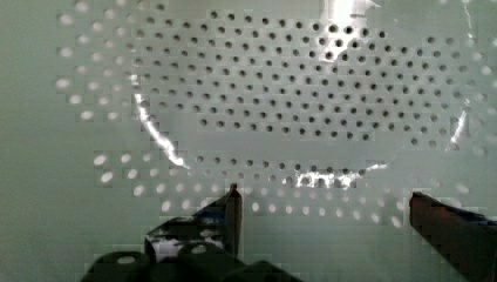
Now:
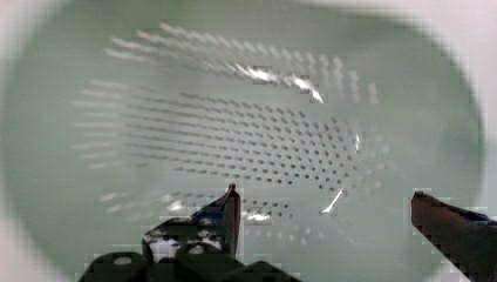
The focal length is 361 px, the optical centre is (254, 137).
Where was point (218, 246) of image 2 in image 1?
on the gripper
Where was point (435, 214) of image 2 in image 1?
on the gripper
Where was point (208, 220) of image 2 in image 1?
on the gripper
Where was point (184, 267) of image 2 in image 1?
on the gripper
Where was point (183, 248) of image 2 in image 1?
on the gripper
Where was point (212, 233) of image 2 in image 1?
on the gripper
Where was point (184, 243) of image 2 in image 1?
on the gripper
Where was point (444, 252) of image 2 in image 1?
on the gripper
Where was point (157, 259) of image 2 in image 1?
on the gripper
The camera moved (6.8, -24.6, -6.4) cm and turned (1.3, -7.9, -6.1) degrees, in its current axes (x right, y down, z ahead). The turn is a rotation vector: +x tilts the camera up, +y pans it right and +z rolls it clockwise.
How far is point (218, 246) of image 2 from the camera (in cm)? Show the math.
Match in image 1: it moves with the camera, so can't triangulate
Depth ≈ 10.9 cm
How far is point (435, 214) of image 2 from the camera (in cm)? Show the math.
Match in image 1: it moves with the camera, so can't triangulate
Depth ≈ 15.0 cm
